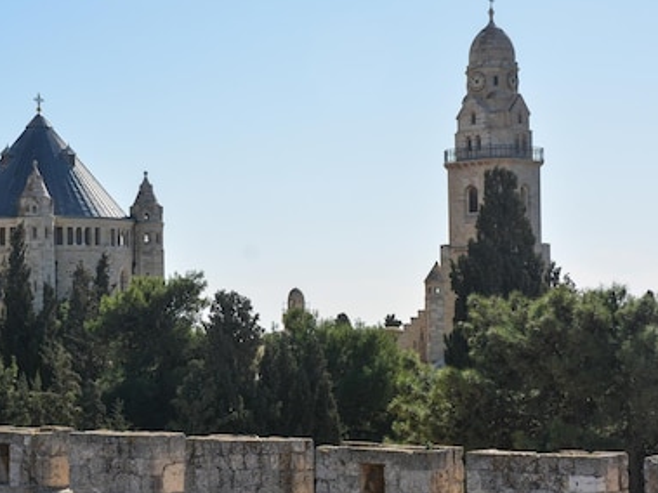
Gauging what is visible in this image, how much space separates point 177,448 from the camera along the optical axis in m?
11.6

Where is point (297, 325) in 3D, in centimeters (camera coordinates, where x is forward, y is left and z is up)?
(4189, 91, -231)

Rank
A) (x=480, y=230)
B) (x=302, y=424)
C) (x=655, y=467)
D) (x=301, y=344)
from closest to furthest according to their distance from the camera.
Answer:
1. (x=655, y=467)
2. (x=302, y=424)
3. (x=301, y=344)
4. (x=480, y=230)

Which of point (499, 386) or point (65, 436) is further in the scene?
point (499, 386)

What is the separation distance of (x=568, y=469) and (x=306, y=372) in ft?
80.1

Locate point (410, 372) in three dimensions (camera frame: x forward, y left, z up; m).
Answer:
(39.09, -2.22, -3.42)

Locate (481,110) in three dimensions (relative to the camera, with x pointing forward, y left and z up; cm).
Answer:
(7607, -801, 715)

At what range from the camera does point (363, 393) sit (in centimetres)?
3986

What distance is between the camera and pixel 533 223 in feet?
254

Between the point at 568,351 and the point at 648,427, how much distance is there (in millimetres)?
2033

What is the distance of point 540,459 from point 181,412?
1027 inches

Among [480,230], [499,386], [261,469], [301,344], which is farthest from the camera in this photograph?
[480,230]

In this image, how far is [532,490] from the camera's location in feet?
31.8

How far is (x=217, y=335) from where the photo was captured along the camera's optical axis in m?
35.8

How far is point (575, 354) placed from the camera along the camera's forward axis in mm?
23168

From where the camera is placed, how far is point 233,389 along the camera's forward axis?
34.0 m

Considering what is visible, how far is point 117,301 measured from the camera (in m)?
48.9

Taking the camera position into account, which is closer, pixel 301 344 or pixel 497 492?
pixel 497 492

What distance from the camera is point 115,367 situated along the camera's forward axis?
148ft

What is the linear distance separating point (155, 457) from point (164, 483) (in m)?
0.23

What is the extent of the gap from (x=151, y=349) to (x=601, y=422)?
25.0 meters

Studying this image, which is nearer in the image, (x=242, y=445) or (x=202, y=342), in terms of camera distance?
(x=242, y=445)

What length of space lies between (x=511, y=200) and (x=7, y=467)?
114 feet
